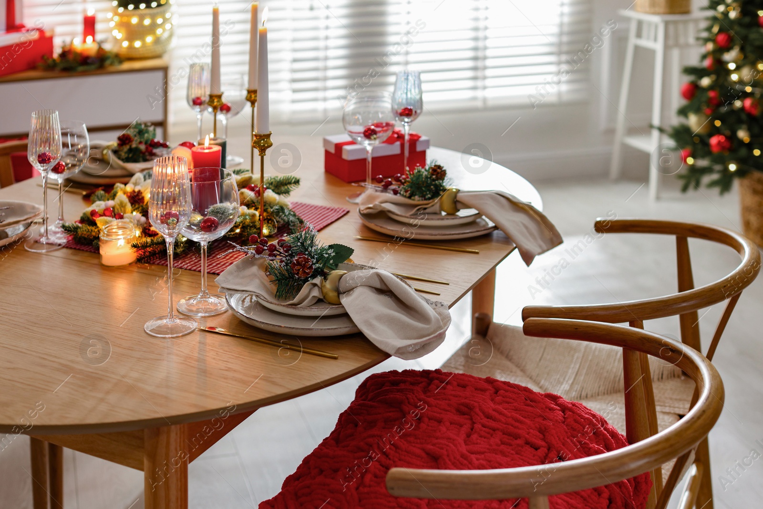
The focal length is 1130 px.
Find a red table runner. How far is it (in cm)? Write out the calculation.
Location: (222, 245)
Endpoints: (64, 245), (348, 211)
Apparent size = √((348 - 64)² + (245 - 211)²) = 286 px
True size ≈ 44.8 cm
Distance = focal length × true size / apparent size = 1130 × 44.8 / 286 = 177.0 cm
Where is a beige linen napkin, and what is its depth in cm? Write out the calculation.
Location: (364, 305)
Endpoints: (227, 270), (446, 329)
Apparent size = √((446 - 227)² + (329 - 270)²) = 227 px
True size ≈ 29.7 cm
Distance = focal length × true size / apparent size = 1130 × 29.7 / 227 = 147.8 cm
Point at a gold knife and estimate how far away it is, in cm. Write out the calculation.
Location: (273, 343)
Endpoints: (196, 327), (338, 356)
Apparent size = √((338 - 196)² + (356 - 327)²) = 145 px
True size ≈ 18.7 cm
Distance = focal length × true size / apparent size = 1130 × 18.7 / 145 = 145.7 cm
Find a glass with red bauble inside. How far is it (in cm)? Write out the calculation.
Location: (210, 228)
Endpoints: (201, 315), (216, 169)
Apparent size = √((216 - 201)² + (315 - 169)²) = 147 px
True size ≈ 19.8 cm
Distance = focal length × true size / apparent size = 1130 × 19.8 / 147 = 152.2 cm
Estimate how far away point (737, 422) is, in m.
2.409
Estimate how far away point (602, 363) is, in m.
1.798
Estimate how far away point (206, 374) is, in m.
1.379
